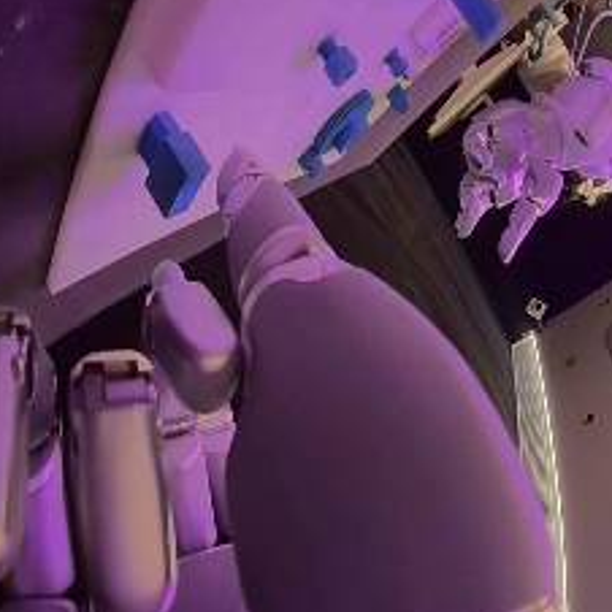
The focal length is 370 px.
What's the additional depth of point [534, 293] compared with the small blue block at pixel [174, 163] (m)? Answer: 2.751m
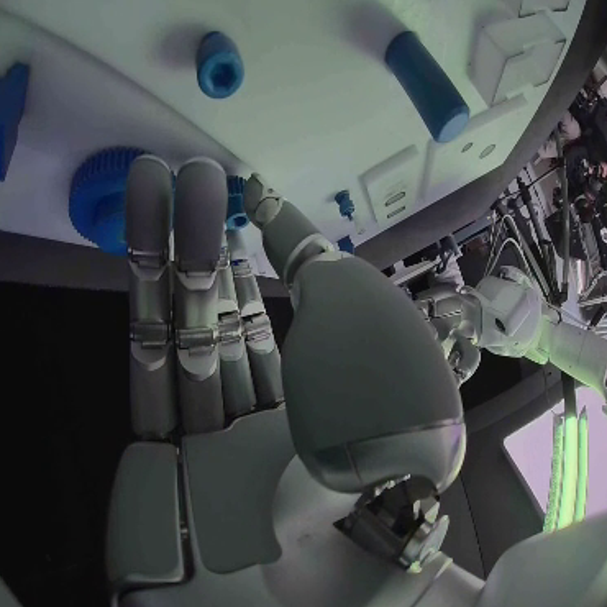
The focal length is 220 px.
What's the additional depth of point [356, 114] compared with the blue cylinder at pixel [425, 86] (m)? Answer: 0.041m
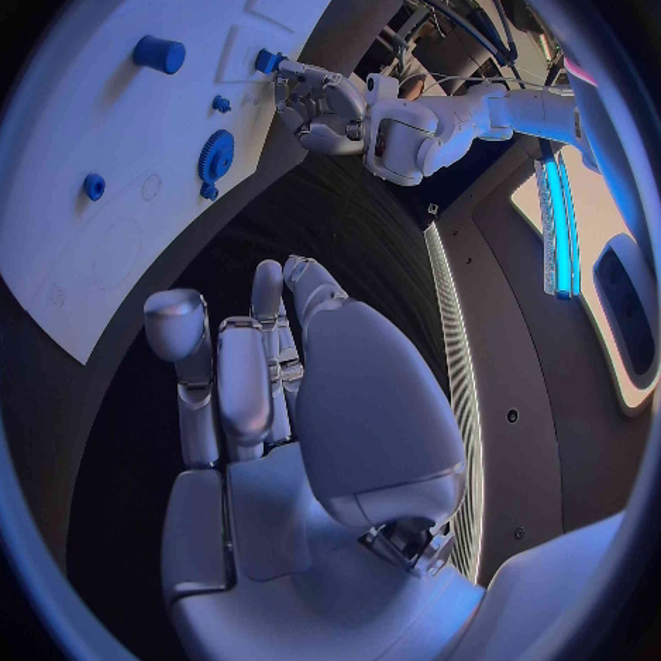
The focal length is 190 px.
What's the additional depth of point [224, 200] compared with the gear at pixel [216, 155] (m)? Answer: 0.138m
